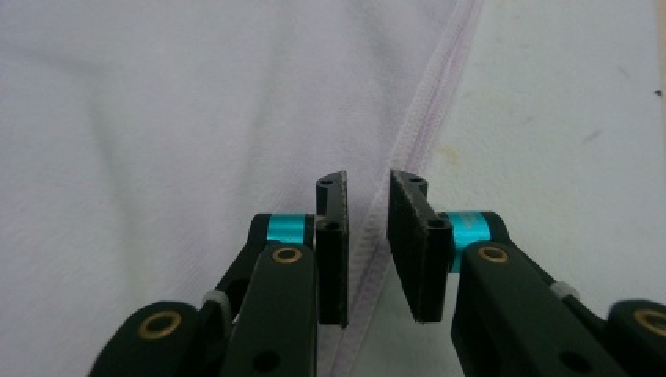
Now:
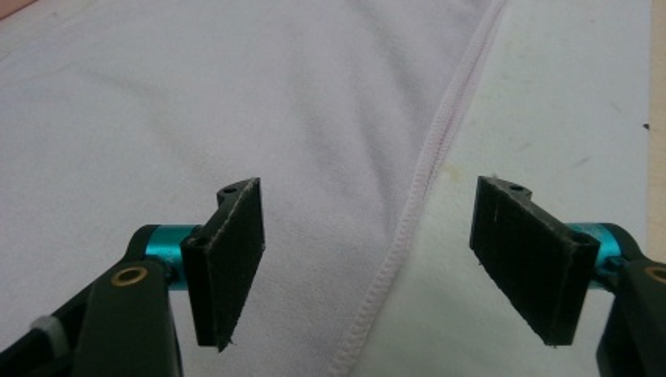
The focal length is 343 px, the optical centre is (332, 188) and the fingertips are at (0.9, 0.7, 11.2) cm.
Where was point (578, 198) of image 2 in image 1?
[591, 178]
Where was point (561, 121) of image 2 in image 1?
[566, 90]
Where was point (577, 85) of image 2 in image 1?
[580, 48]
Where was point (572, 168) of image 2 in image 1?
[582, 144]
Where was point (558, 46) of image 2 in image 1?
[556, 4]
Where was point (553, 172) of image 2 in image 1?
[561, 149]
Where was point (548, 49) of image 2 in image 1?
[546, 8]
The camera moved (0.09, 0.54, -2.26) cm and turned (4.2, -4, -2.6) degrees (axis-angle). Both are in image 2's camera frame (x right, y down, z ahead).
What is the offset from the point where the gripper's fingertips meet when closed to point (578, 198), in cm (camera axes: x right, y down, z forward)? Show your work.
Match in image 1: (591, 178)
Lens distortion: small
With the camera's turn undone = (591, 178) rotated by (-4.2, 4, 2.6) degrees = (631, 216)
Shift in x = 631 − 578 = 53 px
Pixels from centre = 631 − 332 = 299 px
Depth = (focal length × move right − pixels from centre × move ahead) ÷ shift = (343 × 0.09 − 299 × (-2.26)) ÷ 53 = (30.87 − (-675.74)) ÷ 53 = 706.61 ÷ 53 = 13.3 cm
Right of the camera ≈ 9.7 cm
Down from the camera ≈ 0.4 cm
From the fingertips = (right, down, depth) − fingertips = (9.7, 0.4, 13.3) − (0.9, 0.7, 11.2) = (8.8, -0.3, 2.1) cm
Between the fingers? no
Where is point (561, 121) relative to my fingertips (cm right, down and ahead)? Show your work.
Match in image 1: (566, 90)
Lens distortion: small
With the camera's turn undone = (566, 90) rotated by (-4.2, 4, 2.6) degrees = (602, 124)
Shift in x = 602 − 561 = 41 px
Pixels from centre = 602 − 332 = 270 px
Depth = (focal length × move right − pixels from centre × move ahead) ÷ shift = (343 × 0.09 − 270 × (-2.26)) ÷ 41 = (30.87 − (-610.2)) ÷ 41 = 641.07 ÷ 41 = 15.6 cm
Right of the camera = (x − centre x) × depth ÷ focal length = (561 − 332) × 15.6 ÷ 343 = 10.4 cm
Down from the camera = (y − centre y) × depth ÷ focal length = (121 − 188) × 15.6 ÷ 343 = -3.0 cm
From the fingertips = (right, down, depth) − fingertips = (10.4, -3.0, 15.6) − (0.9, 0.7, 11.2) = (9.5, -3.7, 4.4) cm
Between the fingers? no
